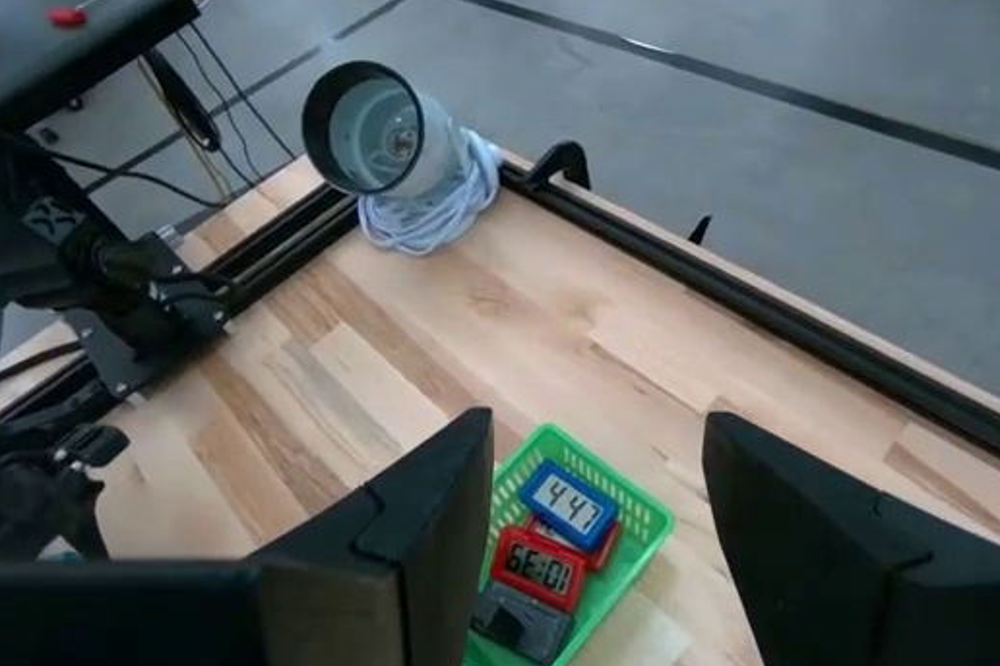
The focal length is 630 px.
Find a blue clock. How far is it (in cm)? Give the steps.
Position in the image: (568, 502)
Edges: (532, 477), (605, 531)
Apparent span = √((605 − 532)² + (531 − 477)²) = 91 px
Physical span ≈ 6.3 cm
Depth = focal length × physical span / apparent span = 630 × 6.3 / 91 = 43.6 cm
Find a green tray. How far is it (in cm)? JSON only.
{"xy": [646, 517], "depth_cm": 40.4}
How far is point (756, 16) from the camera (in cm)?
248.7
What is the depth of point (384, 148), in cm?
61.0
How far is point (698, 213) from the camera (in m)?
1.875
